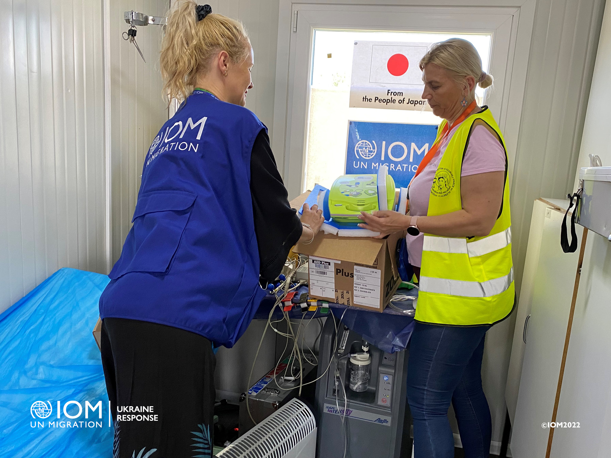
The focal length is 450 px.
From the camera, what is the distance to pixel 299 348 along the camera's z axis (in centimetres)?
240

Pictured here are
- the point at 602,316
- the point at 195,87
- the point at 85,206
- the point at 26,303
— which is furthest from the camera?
the point at 85,206

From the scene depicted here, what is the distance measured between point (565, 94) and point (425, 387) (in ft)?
4.78

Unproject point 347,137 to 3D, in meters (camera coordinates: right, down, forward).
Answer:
(0.22, -0.47, 2.28)

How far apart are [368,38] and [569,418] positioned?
5.96 feet

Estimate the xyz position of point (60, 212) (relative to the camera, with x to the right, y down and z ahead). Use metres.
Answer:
(-1.02, -0.07, 1.85)

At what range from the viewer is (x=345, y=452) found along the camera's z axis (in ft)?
5.90

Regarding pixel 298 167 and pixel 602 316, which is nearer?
pixel 602 316

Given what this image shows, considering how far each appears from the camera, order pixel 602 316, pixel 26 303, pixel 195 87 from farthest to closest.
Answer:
pixel 26 303, pixel 195 87, pixel 602 316

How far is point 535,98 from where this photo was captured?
2.03m

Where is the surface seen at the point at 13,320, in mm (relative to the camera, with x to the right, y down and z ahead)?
(-1015, 319, 1548)

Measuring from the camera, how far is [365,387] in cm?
183

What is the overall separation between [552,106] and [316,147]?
111cm

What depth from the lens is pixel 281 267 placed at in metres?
1.14

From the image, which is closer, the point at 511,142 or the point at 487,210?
the point at 487,210

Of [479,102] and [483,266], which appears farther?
[479,102]

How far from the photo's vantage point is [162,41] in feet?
3.93

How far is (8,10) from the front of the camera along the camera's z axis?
1.51 metres

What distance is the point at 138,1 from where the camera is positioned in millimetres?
2205

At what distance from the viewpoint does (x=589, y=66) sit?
1.95 m

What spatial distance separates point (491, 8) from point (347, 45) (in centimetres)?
67

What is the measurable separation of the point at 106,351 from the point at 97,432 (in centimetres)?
40

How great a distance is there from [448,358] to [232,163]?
0.92 metres
